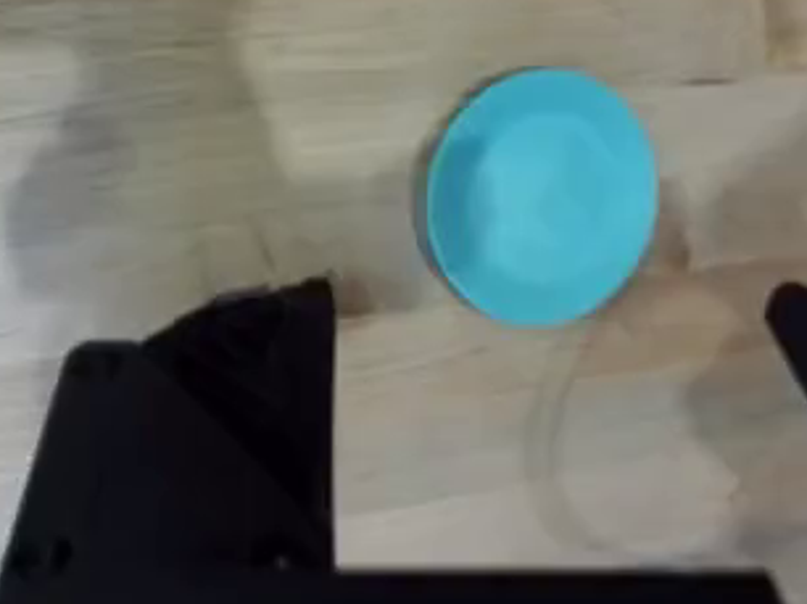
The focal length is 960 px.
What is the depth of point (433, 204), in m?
0.412
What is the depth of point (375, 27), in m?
0.403
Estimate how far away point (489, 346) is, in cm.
43.7
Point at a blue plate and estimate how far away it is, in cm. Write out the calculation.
Location: (539, 172)
Edges: (452, 286), (630, 109)
Span in pixels = √((630 − 452)² + (286 − 109)²) = 251 px
Physical span ≈ 11.5 cm
Depth = focal length × physical span / span in pixels = 960 × 11.5 / 251 = 44.0 cm
